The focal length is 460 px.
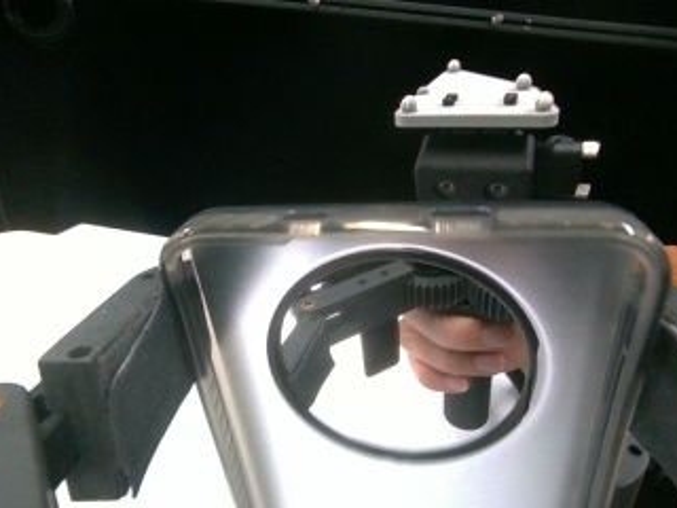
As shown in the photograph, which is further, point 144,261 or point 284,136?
point 284,136

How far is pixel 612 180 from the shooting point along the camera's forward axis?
1.15m

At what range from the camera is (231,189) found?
130.2 cm

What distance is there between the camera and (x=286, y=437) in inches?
3.36

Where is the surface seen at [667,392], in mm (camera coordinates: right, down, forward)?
(51, 21, 70)

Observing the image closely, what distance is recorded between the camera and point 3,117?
1245 mm

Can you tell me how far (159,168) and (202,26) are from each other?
0.40 metres

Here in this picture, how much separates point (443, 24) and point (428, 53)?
0.07m

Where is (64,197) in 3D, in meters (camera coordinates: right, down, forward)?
(-0.828, -0.170, 1.389)

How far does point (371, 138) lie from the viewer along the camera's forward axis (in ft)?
3.92

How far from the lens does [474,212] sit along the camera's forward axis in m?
0.07

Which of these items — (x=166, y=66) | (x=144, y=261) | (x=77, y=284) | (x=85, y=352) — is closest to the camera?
(x=85, y=352)

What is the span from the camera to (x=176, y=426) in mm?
275

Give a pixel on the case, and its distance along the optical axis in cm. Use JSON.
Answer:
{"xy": [403, 286], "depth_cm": 17.3}

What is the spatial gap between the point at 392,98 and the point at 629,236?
1.16 metres

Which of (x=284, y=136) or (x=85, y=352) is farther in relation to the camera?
(x=284, y=136)

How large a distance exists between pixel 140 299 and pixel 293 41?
1.19 m

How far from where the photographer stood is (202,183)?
130.8 cm
